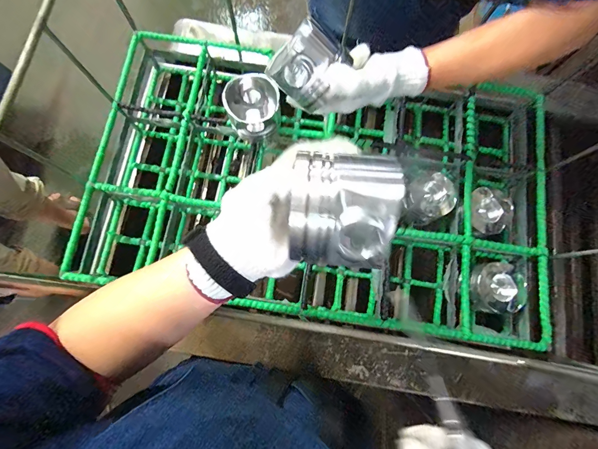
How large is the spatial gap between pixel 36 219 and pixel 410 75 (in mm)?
1442

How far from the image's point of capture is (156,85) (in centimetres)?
66.9

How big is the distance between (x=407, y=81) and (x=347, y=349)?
435 mm

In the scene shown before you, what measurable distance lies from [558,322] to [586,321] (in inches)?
4.68

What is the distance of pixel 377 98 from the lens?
1.268ft

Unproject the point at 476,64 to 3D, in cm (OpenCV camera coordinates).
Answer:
(22.0, -19.8, 37.7)

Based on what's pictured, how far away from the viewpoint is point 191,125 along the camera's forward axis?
57.6 cm

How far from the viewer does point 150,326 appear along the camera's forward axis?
0.27 metres

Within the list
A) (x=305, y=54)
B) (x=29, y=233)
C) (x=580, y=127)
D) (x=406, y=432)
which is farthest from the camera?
(x=29, y=233)

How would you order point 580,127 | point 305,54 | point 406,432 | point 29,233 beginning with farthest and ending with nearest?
point 29,233
point 580,127
point 305,54
point 406,432

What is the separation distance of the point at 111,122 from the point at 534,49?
64.3 cm

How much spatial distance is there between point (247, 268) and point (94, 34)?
1792mm

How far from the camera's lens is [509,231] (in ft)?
1.96

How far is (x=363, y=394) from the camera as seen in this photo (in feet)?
1.73

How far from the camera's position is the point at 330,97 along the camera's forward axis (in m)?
0.37

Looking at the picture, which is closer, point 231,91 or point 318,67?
point 318,67

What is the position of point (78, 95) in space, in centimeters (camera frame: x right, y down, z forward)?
(-114.0, -66.4, 156.9)

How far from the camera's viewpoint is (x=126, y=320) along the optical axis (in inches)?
10.33

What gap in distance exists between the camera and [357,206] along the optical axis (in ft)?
0.67

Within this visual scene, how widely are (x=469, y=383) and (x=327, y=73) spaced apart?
57.0 cm

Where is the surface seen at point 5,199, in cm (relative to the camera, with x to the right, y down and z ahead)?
(-85.4, -7.4, 88.4)

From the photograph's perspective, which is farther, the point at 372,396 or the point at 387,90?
the point at 372,396

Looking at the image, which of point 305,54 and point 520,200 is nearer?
point 305,54
